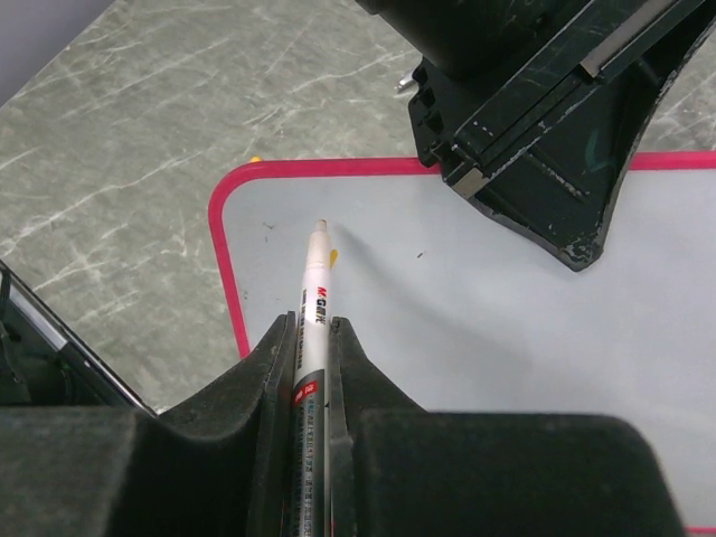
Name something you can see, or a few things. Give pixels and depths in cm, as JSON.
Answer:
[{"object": "board", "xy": [523, 337], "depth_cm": 22.7}, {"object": "slim white marker", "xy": [313, 303], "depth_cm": 14.2}]

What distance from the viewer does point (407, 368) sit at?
237 mm

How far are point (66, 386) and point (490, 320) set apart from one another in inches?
13.99

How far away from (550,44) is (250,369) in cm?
10.9

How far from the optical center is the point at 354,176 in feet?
0.600

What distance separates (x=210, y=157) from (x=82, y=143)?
0.134 meters

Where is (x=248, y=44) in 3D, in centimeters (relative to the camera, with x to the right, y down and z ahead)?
(-11.3, -23.2, 49.4)

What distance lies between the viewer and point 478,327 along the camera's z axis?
22.3 centimetres

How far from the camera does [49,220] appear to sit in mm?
449

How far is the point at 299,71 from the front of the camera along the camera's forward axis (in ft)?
1.592

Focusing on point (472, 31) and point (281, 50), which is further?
point (281, 50)

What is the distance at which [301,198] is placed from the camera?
188mm

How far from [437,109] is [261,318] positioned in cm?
12.2

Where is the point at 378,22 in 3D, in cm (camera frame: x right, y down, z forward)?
(2.1, -25.3, 49.8)

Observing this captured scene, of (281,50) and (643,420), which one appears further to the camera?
(281,50)

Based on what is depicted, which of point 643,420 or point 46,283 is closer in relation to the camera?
point 643,420

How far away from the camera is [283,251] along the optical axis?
201 millimetres

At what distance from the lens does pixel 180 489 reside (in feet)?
0.157
